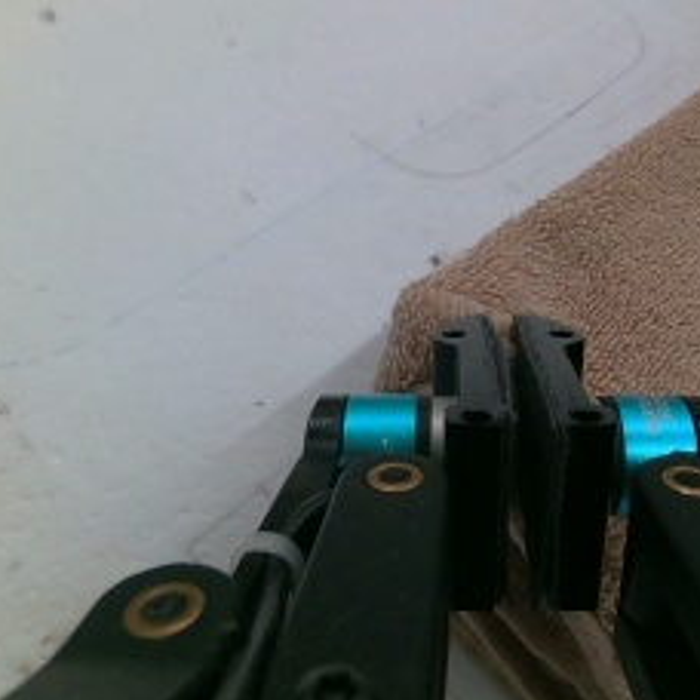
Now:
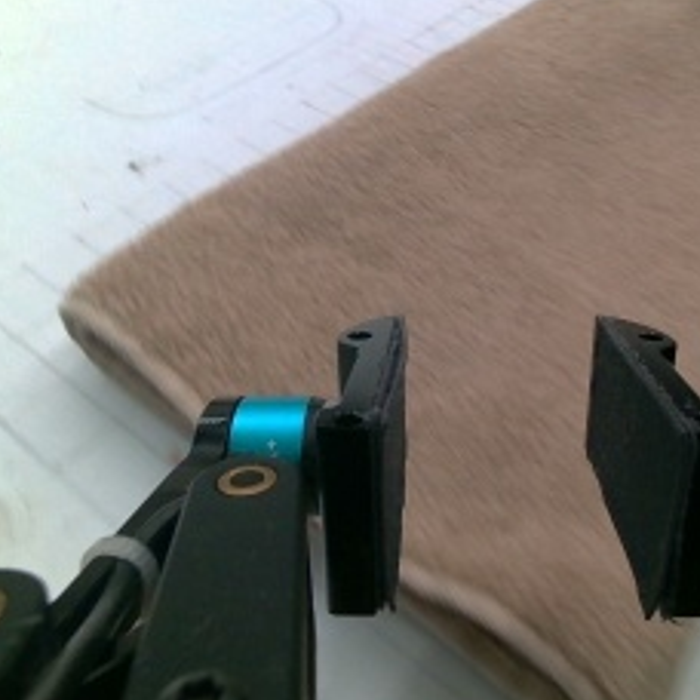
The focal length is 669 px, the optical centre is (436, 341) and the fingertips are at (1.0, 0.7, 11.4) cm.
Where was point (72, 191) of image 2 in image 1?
[360, 292]
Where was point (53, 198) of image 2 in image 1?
[338, 302]
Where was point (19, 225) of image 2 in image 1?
[303, 351]
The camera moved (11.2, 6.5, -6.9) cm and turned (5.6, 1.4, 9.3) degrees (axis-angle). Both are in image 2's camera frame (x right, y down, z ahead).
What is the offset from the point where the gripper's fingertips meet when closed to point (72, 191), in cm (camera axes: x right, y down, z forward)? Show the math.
Same point in image 1: (360, 292)
Lens distortion: small
Without the rotation = (360, 292) rotated by (-5.6, -1.4, -9.3) degrees = (342, 371)
Parallax in x = 342 − 72 = 270 px
Pixels from centre = 342 − 436 = -94 px
Depth = (focal length × move right − pixels from centre × move ahead) / parallax = (669 × 11.2 − (-94) × (-6.9)) / 270 = (7492.8 − 648.6) / 270 = 6844.2 / 270 = 25.3 cm
Right of the camera = (x − centre x) × depth / focal length = (72 − 436) × 25.3 / 669 = -13.8 cm
Down from the camera = (y − centre y) × depth / focal length = (191 − 341) × 25.3 / 669 = -5.7 cm
Offset = (right, down, depth) − fingertips = (-13.8, -5.7, 25.3) − (1.0, 0.7, 11.4) = (-14.8, -6.4, 13.9) cm
Would the fingertips close on that exact spot? no
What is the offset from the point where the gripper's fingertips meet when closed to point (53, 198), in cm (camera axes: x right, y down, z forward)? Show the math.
Same point in image 1: (338, 302)
Lens distortion: small
Without the rotation = (338, 302) rotated by (-5.6, -1.4, -9.3) degrees = (322, 385)
Parallax in x = 322 − 53 = 269 px
Pixels from centre = 322 − 436 = -114 px
Depth = (focal length × move right − pixels from centre × move ahead) / parallax = (669 × 11.2 − (-114) × (-6.9)) / 269 = (7492.8 − 786.6) / 269 = 6706.2 / 269 = 24.9 cm
Right of the camera ≈ -14.4 cm
Down from the camera ≈ -5.4 cm
Offset = (right, down, depth) − fingertips = (-14.4, -5.4, 24.9) − (1.0, 0.7, 11.4) = (-15.4, -6.1, 13.5) cm
Would the fingertips close on that exact spot? no
